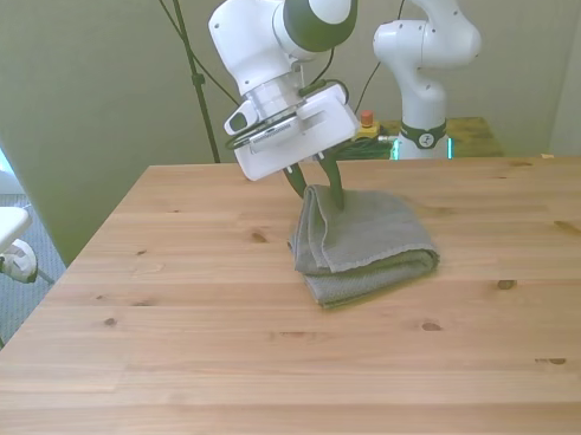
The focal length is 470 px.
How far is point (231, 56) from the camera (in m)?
0.66
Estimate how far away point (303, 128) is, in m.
0.70
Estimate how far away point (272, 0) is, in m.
0.70
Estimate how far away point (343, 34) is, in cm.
63.8
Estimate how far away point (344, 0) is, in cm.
62.5
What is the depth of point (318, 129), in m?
0.70
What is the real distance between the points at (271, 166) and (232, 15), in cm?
22.5
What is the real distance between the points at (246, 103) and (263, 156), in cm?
8.9
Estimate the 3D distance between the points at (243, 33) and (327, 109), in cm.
15.6
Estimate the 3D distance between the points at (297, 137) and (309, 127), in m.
0.03
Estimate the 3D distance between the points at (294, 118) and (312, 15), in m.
0.16
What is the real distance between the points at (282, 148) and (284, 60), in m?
0.13
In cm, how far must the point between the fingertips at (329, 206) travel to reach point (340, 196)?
3.2
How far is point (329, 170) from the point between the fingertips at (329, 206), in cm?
6.6
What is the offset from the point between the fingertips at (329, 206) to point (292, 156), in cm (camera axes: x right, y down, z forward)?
-5.5, -7.8, -3.8
